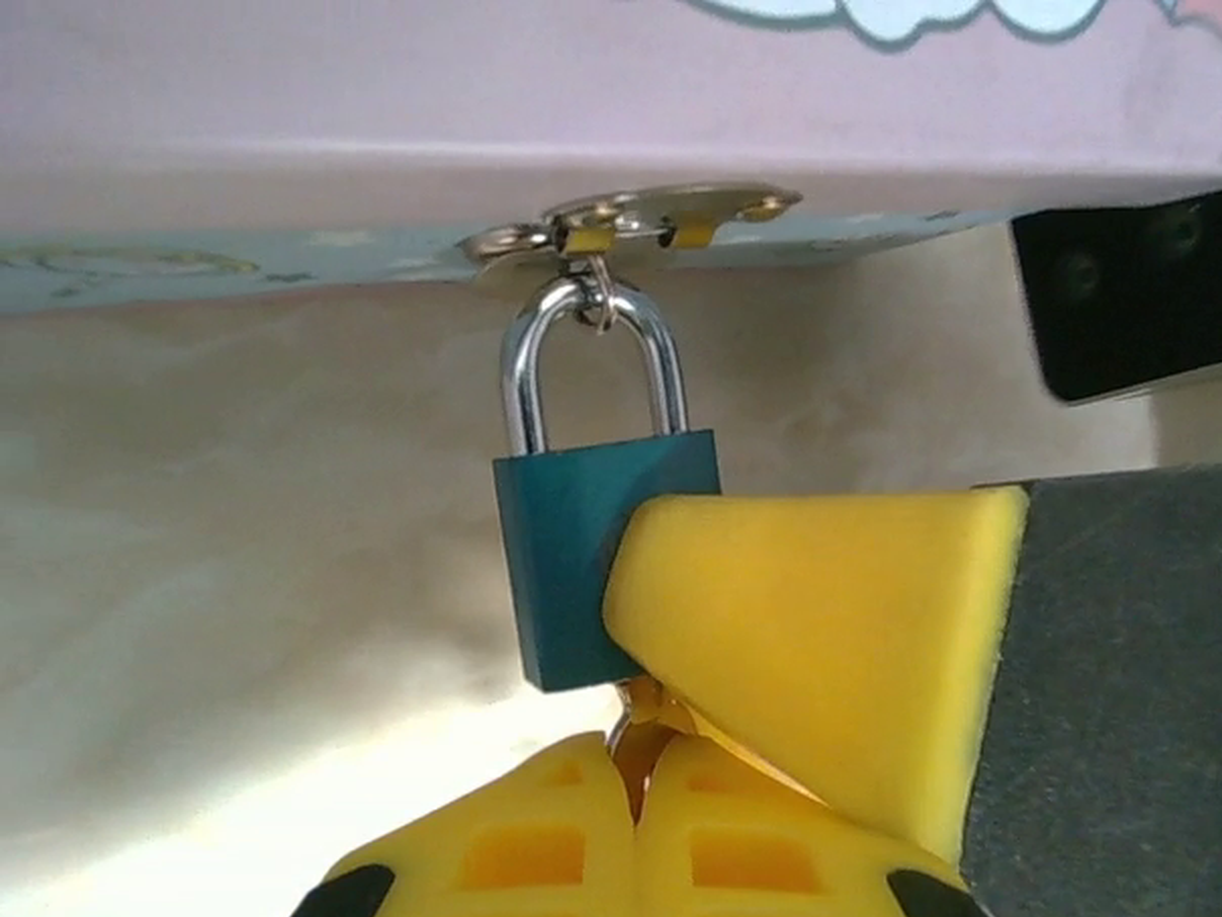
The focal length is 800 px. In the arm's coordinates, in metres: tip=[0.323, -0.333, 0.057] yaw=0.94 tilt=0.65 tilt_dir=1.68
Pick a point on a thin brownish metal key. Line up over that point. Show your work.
Thin brownish metal key: pixel (644, 713)
Spot straight below the gripper: (519, 695)
Error right in the image ~ -0.003 m
Error up in the image ~ 0.010 m, after correcting for the viewing angle (in raw pixels, the point is below the landing spot)
Image right, in the arm's axes = (cos(yaw), sin(yaw)) = (cos(0.94), sin(0.94)) = (0.590, 0.808)
Image up, in the arm's axes = (-sin(yaw), cos(yaw)) = (-0.808, 0.590)
Move = error right * image right + error up * image up = -0.003 * (0.590, 0.808) + 0.010 * (-0.808, 0.590) = (-0.010, 0.003) m
Goal = tip + move = (0.323, -0.333) + (-0.010, 0.003) = (0.313, -0.330) m
Length of the move = sqrt((-0.010)**2 + 0.003**2) = 0.010 m
Lined up before moving (within 0.02 m)? 0.010 < 0.02, so yes
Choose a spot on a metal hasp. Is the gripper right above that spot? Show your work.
Metal hasp: pixel (628, 213)
Spot straight below the gripper: (519, 695)
Error right in the image ~ -0.012 m, after correcting for the viewing angle (in raw pixels, the point is right of the landing spot)
Error up in the image ~ 0.059 m
Image right, in the arm's axes = (cos(yaw), sin(yaw)) = (cos(0.94), sin(0.94)) = (0.590, 0.808)
Image up, in the arm's axes = (-sin(yaw), cos(yaw)) = (-0.808, 0.590)
Move = error right * image right + error up * image up = -0.012 * (0.590, 0.808) + 0.059 * (-0.808, 0.590) = (-0.055, 0.025) m
Goal = tip + move = (0.323, -0.333) + (-0.055, 0.025) = (0.268, -0.308) m
Length of the move = sqrt((-0.055)**2 + 0.025**2) = 0.060 m
Lined up (within 0.02 m)? 0.060 >= 0.02, so no
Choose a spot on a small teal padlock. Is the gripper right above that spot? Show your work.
Small teal padlock: pixel (575, 567)
Spot straight below the gripper: (519, 695)
Error right in the image ~ -0.011 m, after correcting for the viewing angle (in raw pixels, the point is right of the landing spot)
Error up in the image ~ 0.027 m
Image right, in the arm's axes = (cos(yaw), sin(yaw)) = (cos(0.94), sin(0.94)) = (0.590, 0.808)
Image up, in the arm's axes = (-sin(yaw), cos(yaw)) = (-0.808, 0.590)
Move = error right * image right + error up * image up = -0.011 * (0.590, 0.808) + 0.027 * (-0.808, 0.590) = (-0.028, 0.007) m
Goal = tip + move = (0.323, -0.333) + (-0.028, 0.007) = (0.295, -0.326) m
Length of the move = sqrt((-0.028)**2 + 0.007**2) = 0.029 m
Lined up (within 0.02 m)? 0.029 >= 0.02, so no
